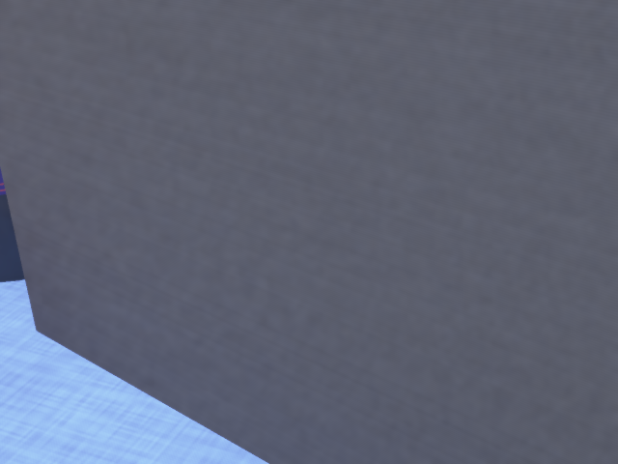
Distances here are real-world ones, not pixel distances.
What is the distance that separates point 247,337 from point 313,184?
0.203 feet

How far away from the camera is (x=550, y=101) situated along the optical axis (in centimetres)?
16.8

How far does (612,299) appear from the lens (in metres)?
0.17

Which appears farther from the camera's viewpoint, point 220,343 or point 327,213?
point 220,343

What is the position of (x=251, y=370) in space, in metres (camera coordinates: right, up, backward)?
(-0.017, -0.040, -0.264)

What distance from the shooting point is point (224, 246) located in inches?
9.85

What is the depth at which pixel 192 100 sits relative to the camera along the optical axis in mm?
235

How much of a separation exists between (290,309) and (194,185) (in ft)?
0.14

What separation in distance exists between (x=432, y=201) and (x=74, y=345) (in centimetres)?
18.4

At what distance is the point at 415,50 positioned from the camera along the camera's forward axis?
18.3 cm

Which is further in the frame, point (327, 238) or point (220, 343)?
point (220, 343)

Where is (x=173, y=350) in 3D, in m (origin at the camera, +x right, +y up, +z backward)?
(-0.043, -0.038, -0.288)

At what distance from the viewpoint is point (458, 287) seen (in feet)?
0.66

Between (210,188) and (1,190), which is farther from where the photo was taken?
(1,190)

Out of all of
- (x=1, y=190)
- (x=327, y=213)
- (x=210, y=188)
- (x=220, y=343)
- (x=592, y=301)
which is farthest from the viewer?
(x=1, y=190)

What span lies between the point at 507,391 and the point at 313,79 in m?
0.08

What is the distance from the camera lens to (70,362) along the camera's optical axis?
0.33m

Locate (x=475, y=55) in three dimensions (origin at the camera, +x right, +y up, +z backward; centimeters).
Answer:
(3.2, 3.4, -17.4)

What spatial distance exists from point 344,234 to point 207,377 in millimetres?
88

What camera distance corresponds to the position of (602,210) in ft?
0.56

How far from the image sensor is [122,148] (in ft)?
0.87

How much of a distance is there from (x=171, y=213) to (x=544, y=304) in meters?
0.12

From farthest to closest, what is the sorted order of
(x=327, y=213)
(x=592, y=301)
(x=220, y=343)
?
(x=220, y=343) → (x=327, y=213) → (x=592, y=301)
